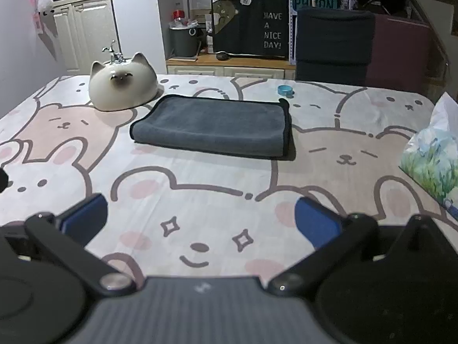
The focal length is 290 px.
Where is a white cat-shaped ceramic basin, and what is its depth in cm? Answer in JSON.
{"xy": [118, 84], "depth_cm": 65.7}
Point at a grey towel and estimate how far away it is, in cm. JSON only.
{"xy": [214, 125], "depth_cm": 57.5}
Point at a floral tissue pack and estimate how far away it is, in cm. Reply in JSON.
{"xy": [448, 157], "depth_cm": 32.6}
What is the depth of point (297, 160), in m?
0.484
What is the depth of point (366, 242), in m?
0.074
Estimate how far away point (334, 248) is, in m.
0.069
